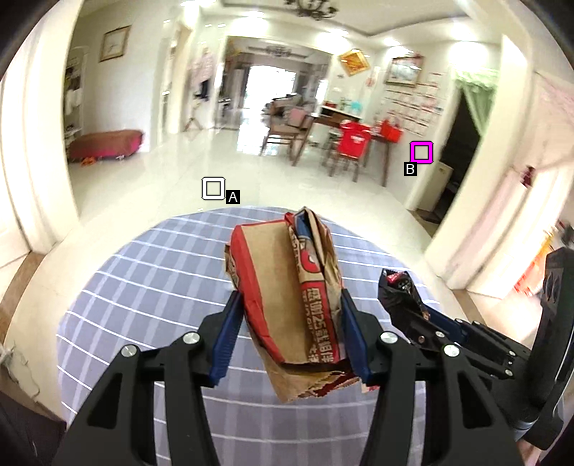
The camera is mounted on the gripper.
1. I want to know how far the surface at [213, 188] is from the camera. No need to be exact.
6 feet.
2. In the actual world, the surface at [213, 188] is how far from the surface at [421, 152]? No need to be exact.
8 feet.
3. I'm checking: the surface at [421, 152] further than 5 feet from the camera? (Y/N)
Y.
